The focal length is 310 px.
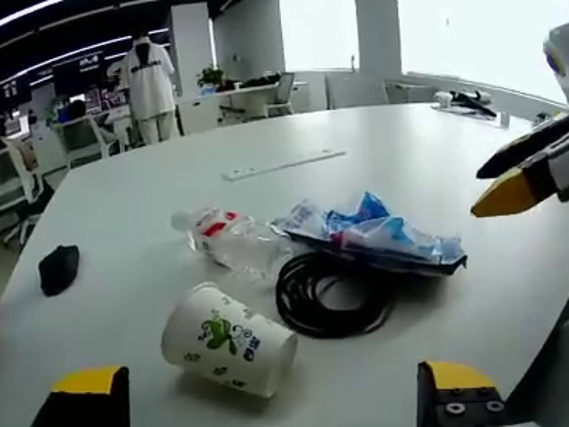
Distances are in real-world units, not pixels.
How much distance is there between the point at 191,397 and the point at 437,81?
3.06m

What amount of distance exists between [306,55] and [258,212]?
4335 millimetres

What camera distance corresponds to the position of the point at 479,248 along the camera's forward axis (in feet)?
1.11

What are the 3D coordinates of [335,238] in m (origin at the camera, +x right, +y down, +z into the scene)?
(0.047, 0.023, 0.280)

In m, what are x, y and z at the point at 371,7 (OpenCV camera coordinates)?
(0.984, -2.308, 2.748)

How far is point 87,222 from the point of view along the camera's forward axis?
500mm

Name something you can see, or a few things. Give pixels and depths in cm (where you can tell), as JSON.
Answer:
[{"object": "blue plastic packet", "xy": [374, 232], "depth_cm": 26.4}, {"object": "clear bottle", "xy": [222, 232]}, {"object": "long pale strip", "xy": [284, 164], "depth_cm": 66.7}, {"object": "paper cup", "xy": [226, 340], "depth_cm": 18.9}, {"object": "black mouse", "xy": [60, 269], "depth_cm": 32.1}]

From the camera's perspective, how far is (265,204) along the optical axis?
19.43 inches

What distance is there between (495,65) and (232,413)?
2839 millimetres

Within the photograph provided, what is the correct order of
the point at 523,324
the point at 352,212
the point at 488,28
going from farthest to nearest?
the point at 488,28, the point at 352,212, the point at 523,324

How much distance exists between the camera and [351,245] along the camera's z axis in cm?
27.1

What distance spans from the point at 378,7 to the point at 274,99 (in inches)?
65.92

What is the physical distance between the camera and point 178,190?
592mm

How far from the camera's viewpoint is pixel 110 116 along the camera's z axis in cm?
284.4

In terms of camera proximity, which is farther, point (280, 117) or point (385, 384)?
point (280, 117)

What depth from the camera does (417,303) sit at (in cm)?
27.3

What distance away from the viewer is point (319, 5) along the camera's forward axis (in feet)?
11.34

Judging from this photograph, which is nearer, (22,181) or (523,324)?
(523,324)
